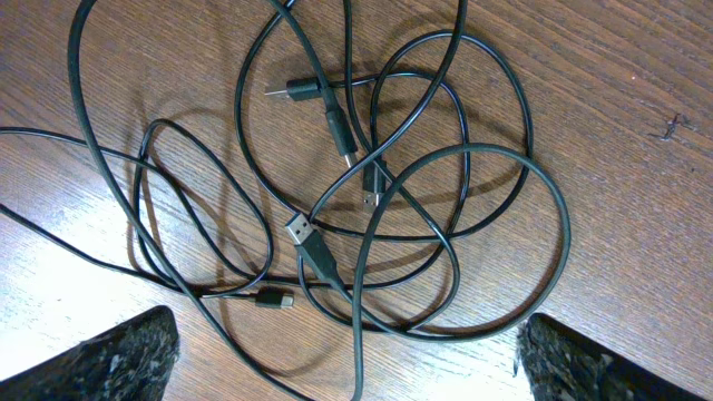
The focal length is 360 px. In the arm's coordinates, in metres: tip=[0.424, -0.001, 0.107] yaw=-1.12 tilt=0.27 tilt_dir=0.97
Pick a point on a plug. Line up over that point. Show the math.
Plug: at (372, 178)
Spot straight below the gripper: (383, 216)
Offset right in the image ≈ -0.007 m
Offset up in the image ≈ 0.023 m
Image right, in the arm's axes = (cos(yaw), sin(yaw)) = (cos(-1.12), sin(-1.12)) = (0.436, -0.900)
Image up, in the arm's axes = (-sin(yaw), cos(yaw)) = (0.900, 0.436)
Move = offset right × image right + offset up × image up = -0.007 × (0.436, -0.900) + 0.023 × (0.900, 0.436) = (0.018, 0.016) m
Goal = tip + move = (0.424, -0.001) + (0.018, 0.016) = (0.442, 0.015) m
Length of the move = √(0.018² + 0.016²) = 0.024 m
Lined up already (within 0.02 m)? 0.024 ≥ 0.02, so no
